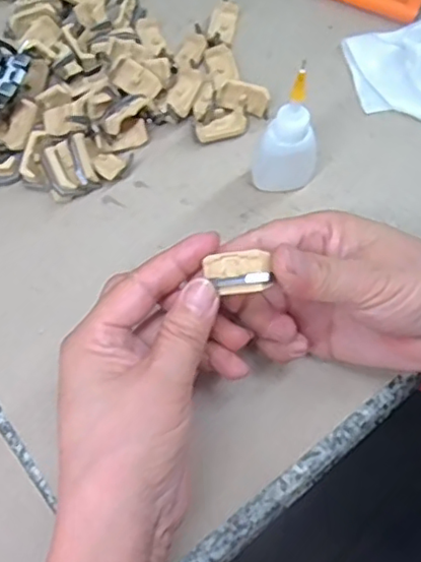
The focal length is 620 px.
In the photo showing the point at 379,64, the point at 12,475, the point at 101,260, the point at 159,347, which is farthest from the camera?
the point at 379,64

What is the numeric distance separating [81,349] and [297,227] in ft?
0.384

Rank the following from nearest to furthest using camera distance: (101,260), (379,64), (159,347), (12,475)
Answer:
(159,347) < (12,475) < (101,260) < (379,64)

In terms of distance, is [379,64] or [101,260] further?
[379,64]

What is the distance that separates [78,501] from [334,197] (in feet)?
0.718

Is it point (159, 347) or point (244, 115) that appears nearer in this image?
point (159, 347)

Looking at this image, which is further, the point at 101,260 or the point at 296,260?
the point at 101,260

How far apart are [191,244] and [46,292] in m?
0.114

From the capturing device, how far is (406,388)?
0.337 metres

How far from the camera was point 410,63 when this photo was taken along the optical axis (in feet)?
1.242

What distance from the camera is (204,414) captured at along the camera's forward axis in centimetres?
32.6

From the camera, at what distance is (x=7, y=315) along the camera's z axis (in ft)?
1.116

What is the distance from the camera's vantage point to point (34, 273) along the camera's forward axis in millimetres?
348

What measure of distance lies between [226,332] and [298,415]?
2.85 inches

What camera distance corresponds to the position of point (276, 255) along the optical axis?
0.851 ft

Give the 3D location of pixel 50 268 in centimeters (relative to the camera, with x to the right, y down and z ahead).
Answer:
(-9.2, -0.7, 34.9)

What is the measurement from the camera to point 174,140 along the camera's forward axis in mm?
377

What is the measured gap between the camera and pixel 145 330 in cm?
29.5

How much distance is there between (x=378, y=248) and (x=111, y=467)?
15.1 centimetres

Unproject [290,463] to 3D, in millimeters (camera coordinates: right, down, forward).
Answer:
(39, 90, 323)

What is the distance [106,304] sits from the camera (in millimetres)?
263

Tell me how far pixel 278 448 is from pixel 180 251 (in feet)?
0.396

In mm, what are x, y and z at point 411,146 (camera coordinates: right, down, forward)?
(121, -82, 380)
